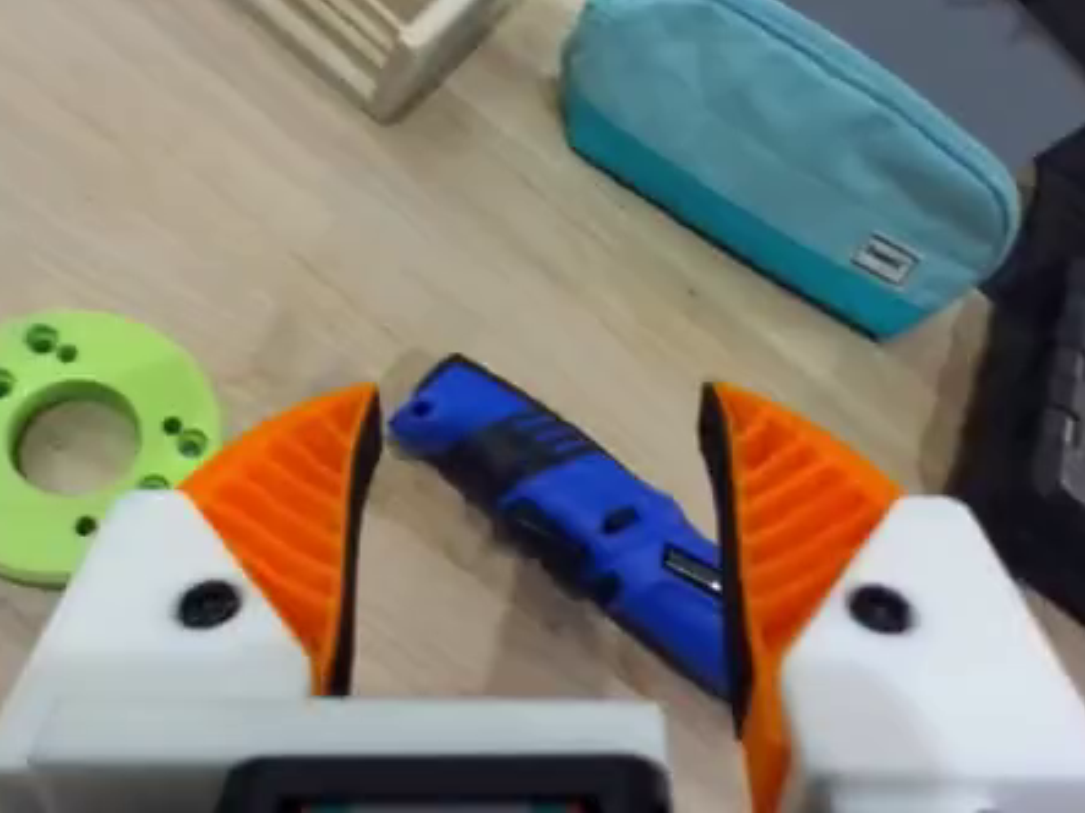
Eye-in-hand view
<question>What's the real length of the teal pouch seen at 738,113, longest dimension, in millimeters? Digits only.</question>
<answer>235</answer>
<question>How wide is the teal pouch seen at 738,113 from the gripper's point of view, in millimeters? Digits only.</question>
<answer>105</answer>
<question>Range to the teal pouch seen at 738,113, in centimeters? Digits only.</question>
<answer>40</answer>
